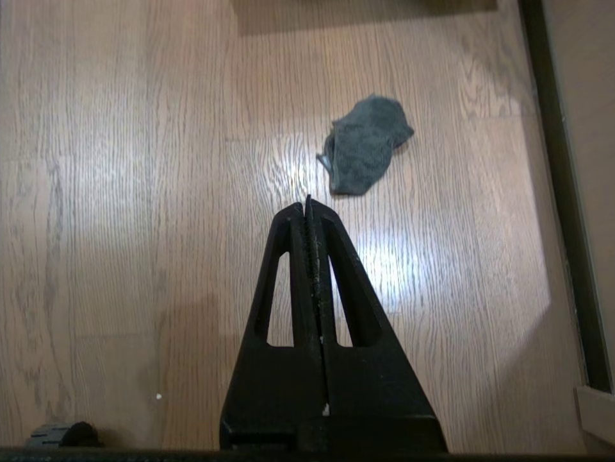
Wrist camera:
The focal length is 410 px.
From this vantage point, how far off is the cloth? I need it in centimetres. Around 61.7 centimeters.
